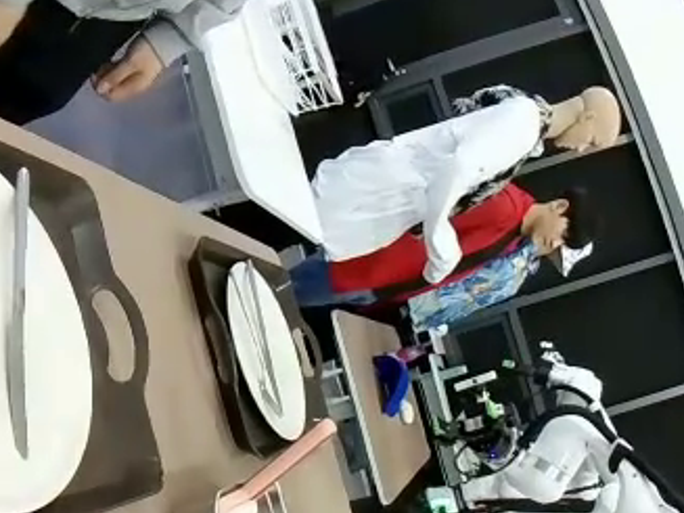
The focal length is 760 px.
Operator: Need depth of point column 643, row 141 from the camera.
A: 4.62 meters
B: 3.27 meters
Robot: A: 4.62 meters
Operator: Need depth of point column 304, row 336 from the camera.
A: 2.32 meters
B: 4.18 meters
C: 1.29 meters
Robot: C: 1.29 meters
Operator: Need depth of point column 176, row 141 from the camera.
A: 4.91 meters
B: 3.31 meters
C: 10.80 meters
D: 7.28 meters
Robot: B: 3.31 meters
